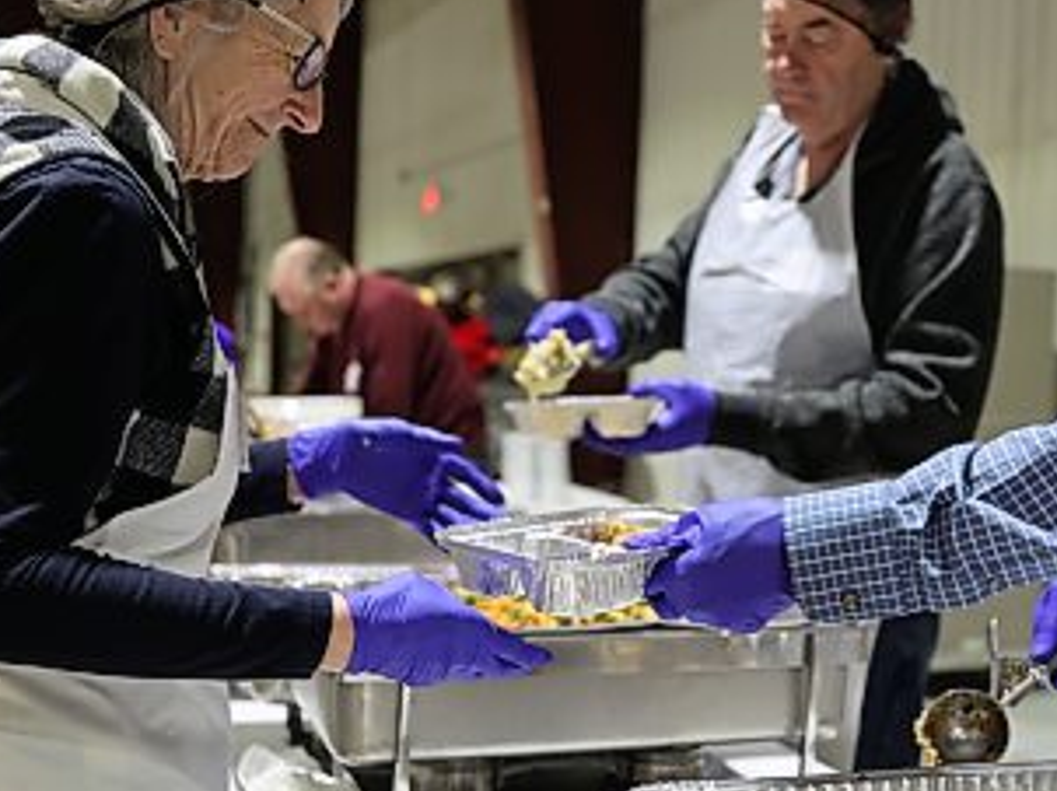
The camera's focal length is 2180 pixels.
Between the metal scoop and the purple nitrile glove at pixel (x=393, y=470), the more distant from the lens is the purple nitrile glove.
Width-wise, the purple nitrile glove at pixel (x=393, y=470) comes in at 0.08 m.
